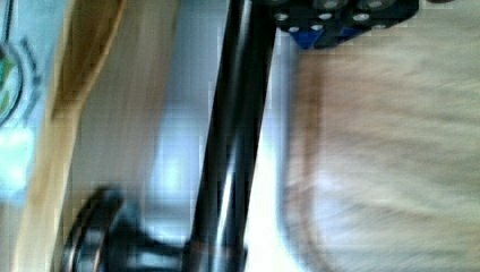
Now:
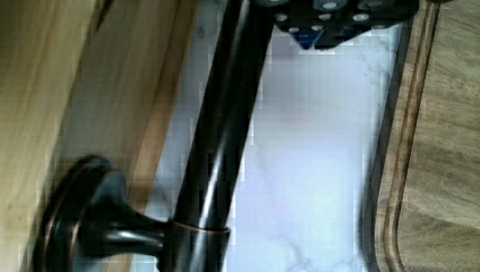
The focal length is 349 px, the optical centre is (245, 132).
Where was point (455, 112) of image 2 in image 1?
[358, 95]
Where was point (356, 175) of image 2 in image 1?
[270, 164]
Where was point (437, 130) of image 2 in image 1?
[341, 114]
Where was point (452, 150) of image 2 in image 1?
[357, 132]
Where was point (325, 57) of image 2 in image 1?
hidden
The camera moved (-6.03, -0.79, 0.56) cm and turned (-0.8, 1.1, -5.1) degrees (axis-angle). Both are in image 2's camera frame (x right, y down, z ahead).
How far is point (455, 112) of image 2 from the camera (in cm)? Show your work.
In image 1: (358, 95)
Lens distortion: small
Without the rotation = (358, 95) rotated by (0.8, -1.1, 5.1) degrees = (354, 100)
Parallax in x = 354 − 455 = -101 px
Pixels from centre = 354 − 245 = 109 px
Depth = (focal length × move right − pixels from centre × move ahead) ÷ parallax = (349 × (-6.03) − 109 × 0.56) ÷ (-101) = (-2104.47 − 61.04) ÷ (-101) = -2165.51 ÷ (-101) = 21.4 cm
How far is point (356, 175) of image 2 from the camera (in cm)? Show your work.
In image 1: (270, 164)
Lens distortion: small
Without the rotation = (270, 164) rotated by (0.8, -1.1, 5.1) degrees = (261, 161)
Parallax in x = 261 − 356 = -95 px
Pixels from centre = 261 − 245 = 16 px
Depth = (focal length × move right − pixels from centre × move ahead) ÷ parallax = (349 × (-6.03) − 16 × 0.56) ÷ (-95) = (-2104.47 − 8.96) ÷ (-95) = -2113.43 ÷ (-95) = 22.2 cm
